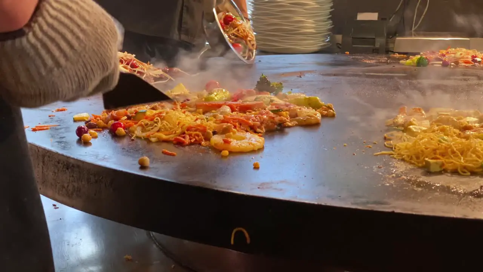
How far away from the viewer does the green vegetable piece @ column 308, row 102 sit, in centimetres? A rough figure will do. Approximately 113 centimetres.
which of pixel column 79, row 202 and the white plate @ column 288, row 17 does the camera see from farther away That would be the white plate @ column 288, row 17.
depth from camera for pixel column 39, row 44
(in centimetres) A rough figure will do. The depth is 67 centimetres.
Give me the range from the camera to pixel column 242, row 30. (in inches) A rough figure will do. About 53 inches from the camera.
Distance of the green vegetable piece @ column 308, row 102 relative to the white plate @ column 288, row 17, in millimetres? Around 1012 millimetres, point to point.
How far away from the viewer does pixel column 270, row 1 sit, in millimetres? That's 2119 millimetres.
